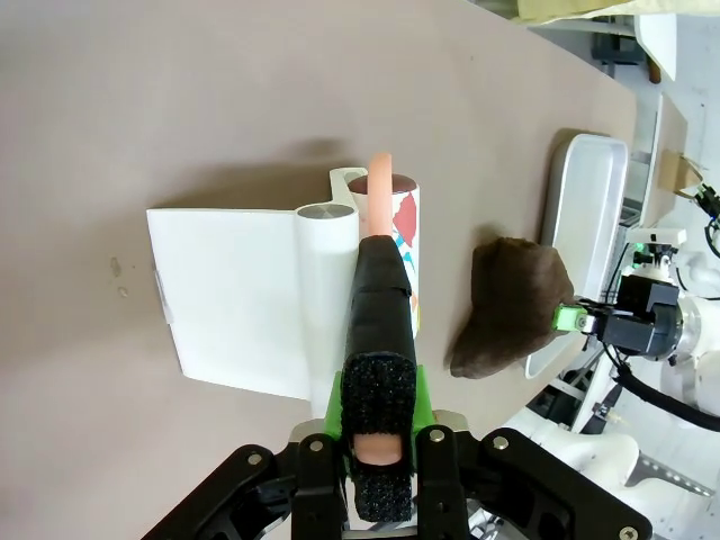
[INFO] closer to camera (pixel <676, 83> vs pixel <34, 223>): Pixel <34, 223>
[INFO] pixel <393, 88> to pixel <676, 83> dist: 3.937 m
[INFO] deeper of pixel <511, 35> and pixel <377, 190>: Pixel <511, 35>
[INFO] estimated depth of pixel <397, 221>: 0.200 m
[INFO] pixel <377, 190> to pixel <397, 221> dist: 0.022 m
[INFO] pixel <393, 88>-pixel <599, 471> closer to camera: Pixel <393, 88>
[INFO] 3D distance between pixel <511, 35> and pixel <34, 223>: 0.400 m
